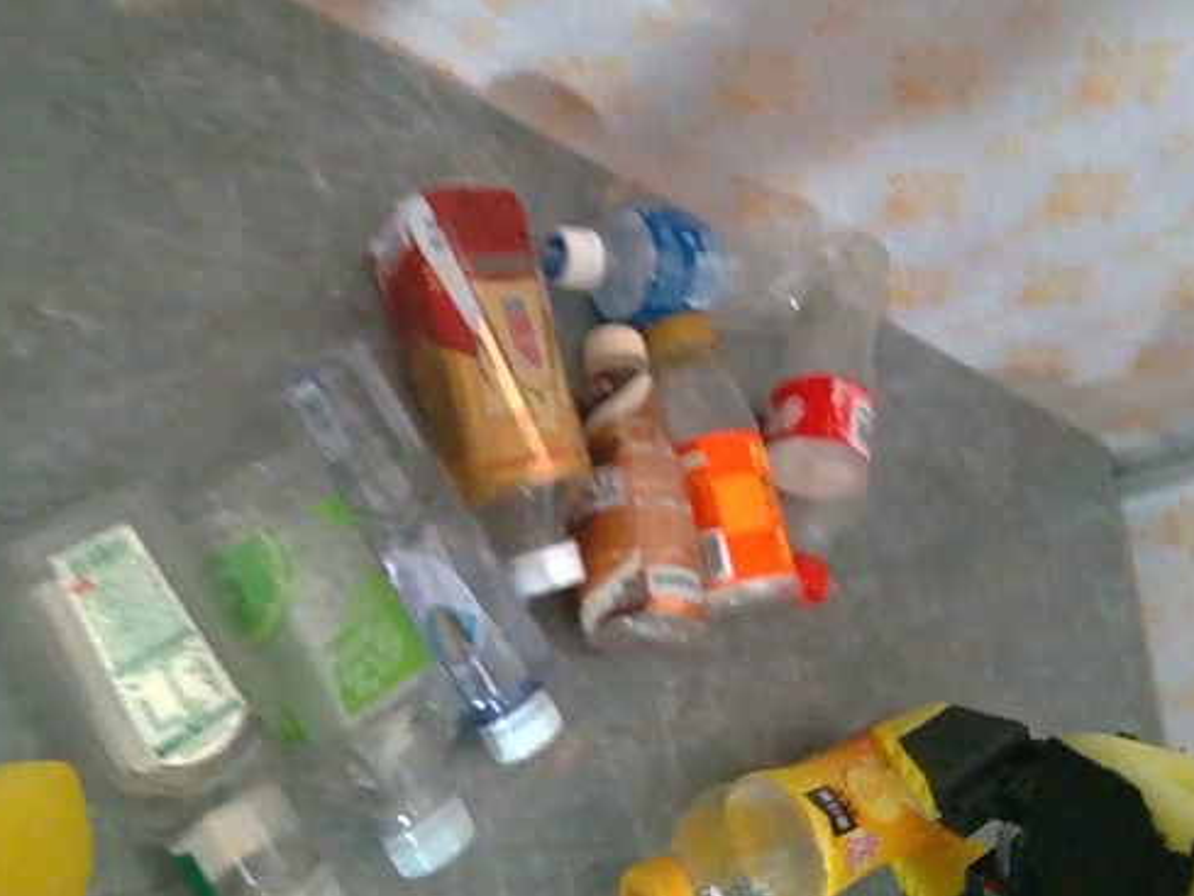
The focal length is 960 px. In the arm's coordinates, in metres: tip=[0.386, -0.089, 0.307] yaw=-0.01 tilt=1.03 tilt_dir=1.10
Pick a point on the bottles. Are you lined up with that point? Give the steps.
Bottles: pixel (506, 477)
Where the gripper would land if it went straight down: (31, 835)
Gap right in the image ≈ 0.144 m
Gap up in the image ≈ 0.138 m
Image right, in the arm's axes = (cos(yaw), sin(yaw)) = (cos(-0.01), sin(-0.01)) = (1.000, -0.010)
Image up, in the arm's axes = (-sin(yaw), cos(yaw)) = (0.010, 1.000)
Move = gap right × image right + gap up × image up = 0.144 × (1.000, -0.010) + 0.138 × (0.010, 1.000) = (0.145, 0.137) m
New position = tip + move = (0.386, -0.089) + (0.145, 0.137) = (0.531, 0.048) m
Length of the move = √(0.145² + 0.137²) = 0.199 m
Lined up (within 0.02 m)? 0.199 ≥ 0.02, so no
